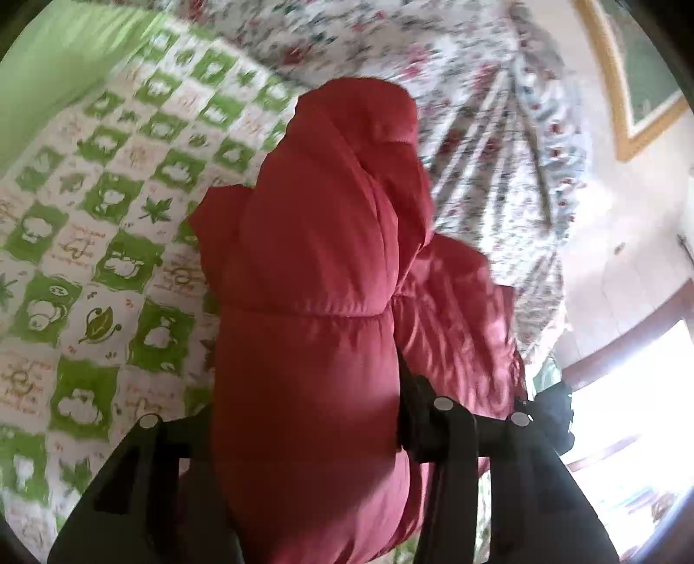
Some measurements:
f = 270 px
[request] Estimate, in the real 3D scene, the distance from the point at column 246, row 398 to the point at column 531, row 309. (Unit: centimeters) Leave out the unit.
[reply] 98.4
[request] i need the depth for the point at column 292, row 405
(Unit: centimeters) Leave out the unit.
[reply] 7.0
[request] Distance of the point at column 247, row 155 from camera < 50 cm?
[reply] Yes.
